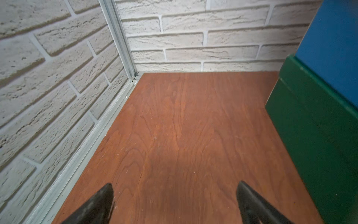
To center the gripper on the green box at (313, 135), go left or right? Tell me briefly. Right!
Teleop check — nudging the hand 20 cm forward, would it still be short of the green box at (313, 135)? no
